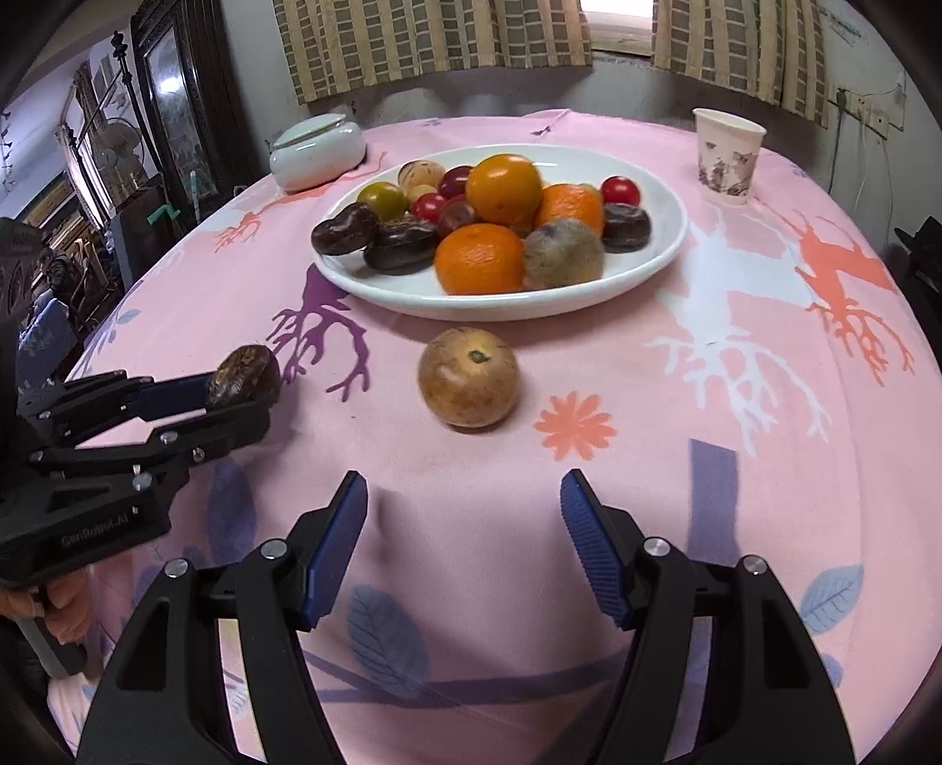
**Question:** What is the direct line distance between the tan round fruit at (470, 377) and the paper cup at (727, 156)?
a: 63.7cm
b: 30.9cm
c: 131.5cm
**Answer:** b

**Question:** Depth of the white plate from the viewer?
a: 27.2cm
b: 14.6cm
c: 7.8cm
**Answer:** b

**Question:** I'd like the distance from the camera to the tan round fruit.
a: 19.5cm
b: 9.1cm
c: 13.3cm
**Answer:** c

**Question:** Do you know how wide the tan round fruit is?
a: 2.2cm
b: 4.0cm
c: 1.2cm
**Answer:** b

